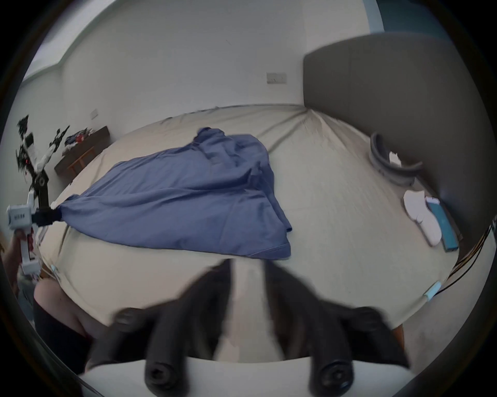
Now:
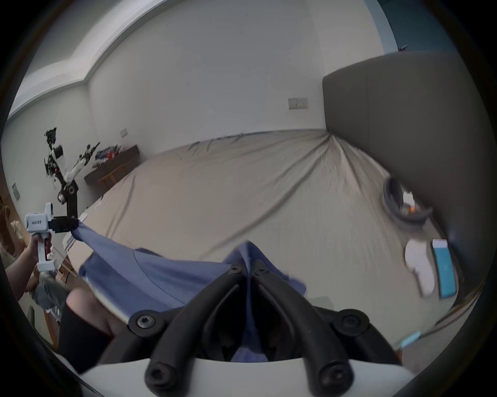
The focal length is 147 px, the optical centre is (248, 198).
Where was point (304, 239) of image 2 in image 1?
[296, 184]
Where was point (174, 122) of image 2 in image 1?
[146, 98]
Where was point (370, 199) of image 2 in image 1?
[357, 155]
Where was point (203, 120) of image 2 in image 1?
[177, 94]
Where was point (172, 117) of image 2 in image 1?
[144, 93]
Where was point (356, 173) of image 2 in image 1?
[338, 135]
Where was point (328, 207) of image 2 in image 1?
[315, 158]
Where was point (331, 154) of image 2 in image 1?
[311, 121]
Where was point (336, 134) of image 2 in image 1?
[314, 108]
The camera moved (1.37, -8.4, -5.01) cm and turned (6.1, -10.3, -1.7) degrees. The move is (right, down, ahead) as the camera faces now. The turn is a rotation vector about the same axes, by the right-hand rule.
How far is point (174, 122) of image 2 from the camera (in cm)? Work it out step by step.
Same point in image 1: (146, 98)
Lens distortion: too large to triangulate
Estimated depth ≈ 131.8 cm
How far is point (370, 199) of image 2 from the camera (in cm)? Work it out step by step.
Same point in image 1: (357, 155)
Lens distortion: too large to triangulate
Estimated depth ≈ 33.9 cm
